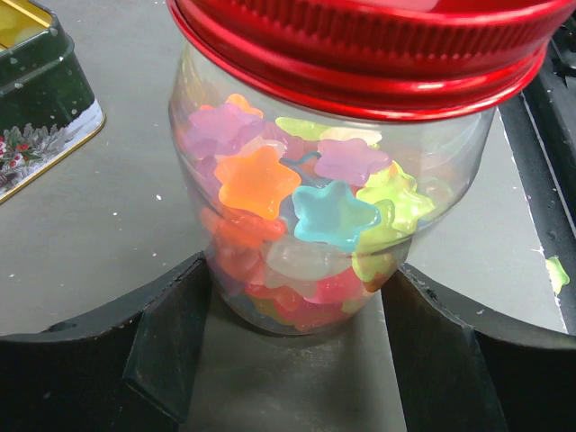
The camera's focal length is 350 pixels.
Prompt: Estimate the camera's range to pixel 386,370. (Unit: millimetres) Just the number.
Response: 140

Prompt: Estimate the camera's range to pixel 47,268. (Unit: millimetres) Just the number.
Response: 146

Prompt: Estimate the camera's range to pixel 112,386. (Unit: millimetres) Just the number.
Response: 69

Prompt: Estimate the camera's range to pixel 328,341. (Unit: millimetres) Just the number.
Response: 143

